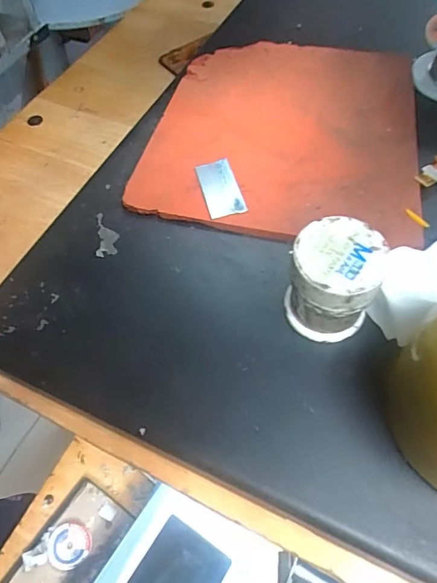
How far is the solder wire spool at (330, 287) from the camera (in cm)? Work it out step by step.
Edge pixels: (335, 216), (335, 342)
True span ≈ 5.0 cm
Span in the image = 342 − 216 = 126 px
Focal length ≈ 440 px
Depth = focal length × true span / span in the image = 440 × 5.0 / 126 = 17.5 cm
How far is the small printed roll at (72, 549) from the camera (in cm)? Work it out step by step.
Edge pixels: (69, 521), (69, 571)
True span ≈ 5.9 cm
Span in the image = 571 − 521 = 50 px
Depth = focal length × true span / span in the image = 440 × 5.9 / 50 = 51.9 cm
